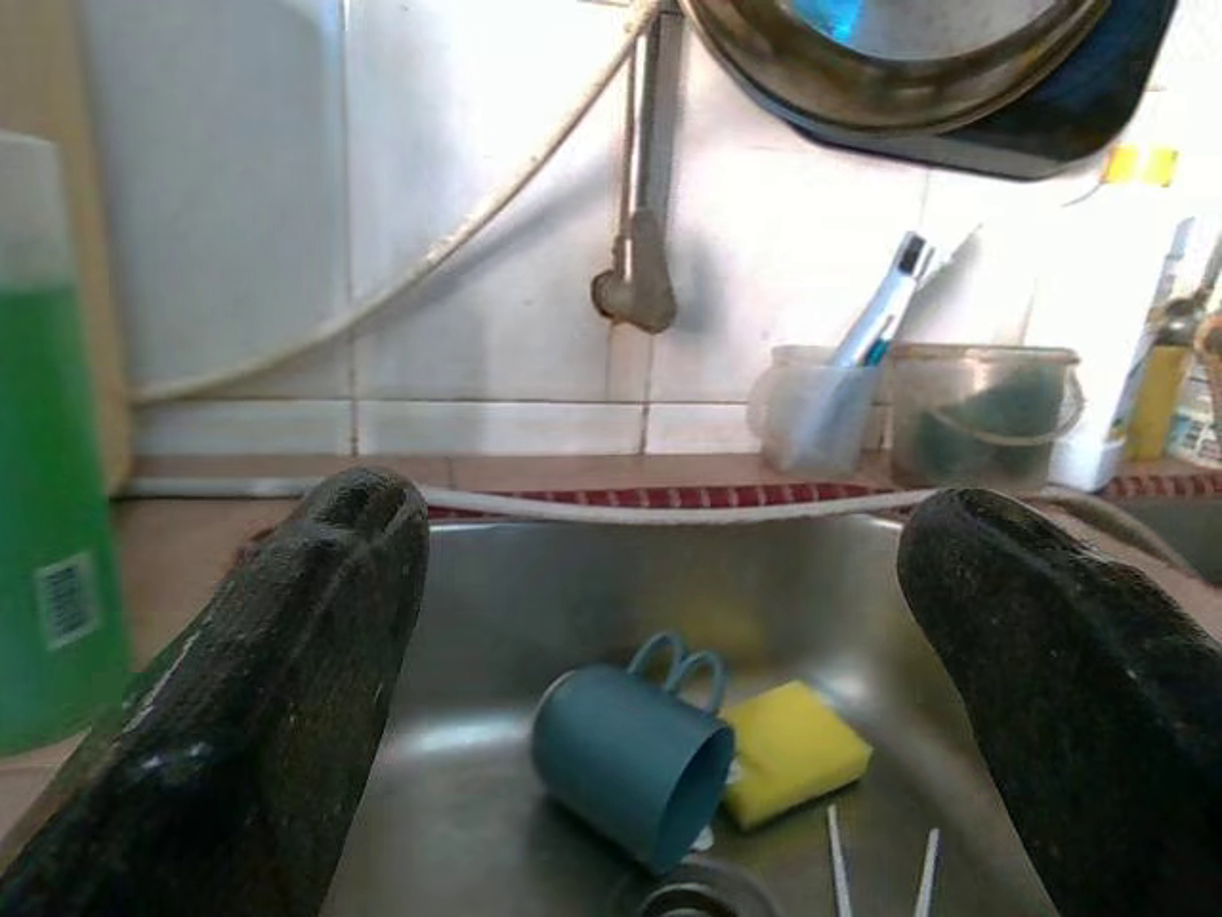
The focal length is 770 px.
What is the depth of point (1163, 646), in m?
0.064
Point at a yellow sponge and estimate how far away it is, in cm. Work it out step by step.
Location: (799, 753)
Edge pixels: (761, 696), (809, 800)
Size in the image = √((809 - 761)² + (800 - 696)²) = 115 px
True size ≈ 6.9 cm
Distance = focal length · true size / size in the image = 770 · 6.9 / 115 = 46.2 cm
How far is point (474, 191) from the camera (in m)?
0.454
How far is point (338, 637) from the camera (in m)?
0.072
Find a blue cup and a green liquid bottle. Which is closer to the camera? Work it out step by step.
Blue cup: at (634, 759), depth ≈ 38.3 cm
Green liquid bottle: at (65, 658), depth ≈ 22.8 cm
Compare the depths: 22.8 < 38.3
Answer: green liquid bottle
